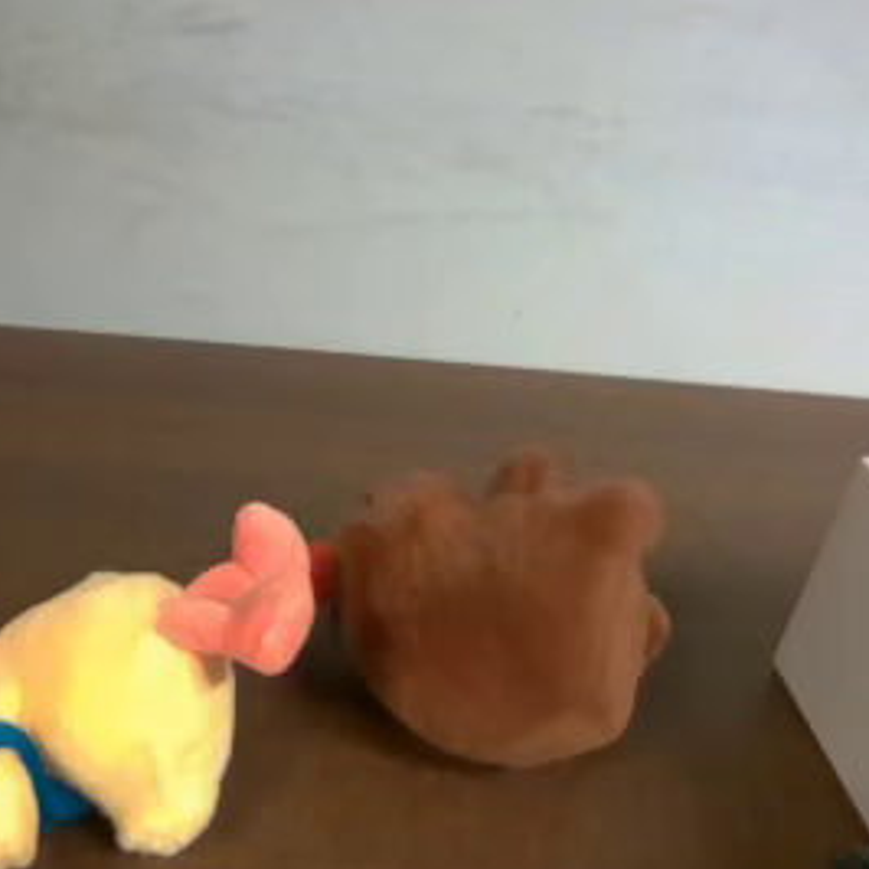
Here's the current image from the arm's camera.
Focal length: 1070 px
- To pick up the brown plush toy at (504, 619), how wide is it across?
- 3.8 inches
